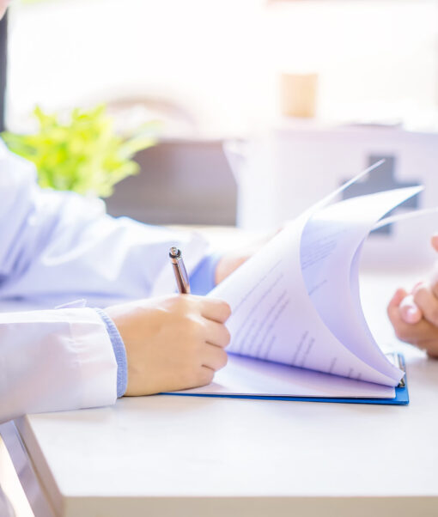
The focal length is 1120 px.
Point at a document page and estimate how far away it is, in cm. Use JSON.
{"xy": [285, 381], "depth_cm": 110.5}
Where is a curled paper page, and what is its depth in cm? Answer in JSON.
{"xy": [311, 293], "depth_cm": 114.7}
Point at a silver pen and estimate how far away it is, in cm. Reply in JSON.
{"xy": [179, 270], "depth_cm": 113.0}
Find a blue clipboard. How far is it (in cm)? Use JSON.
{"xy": [396, 400], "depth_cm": 105.9}
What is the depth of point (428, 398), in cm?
108.3
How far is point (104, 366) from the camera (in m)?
1.04
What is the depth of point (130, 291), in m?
1.45
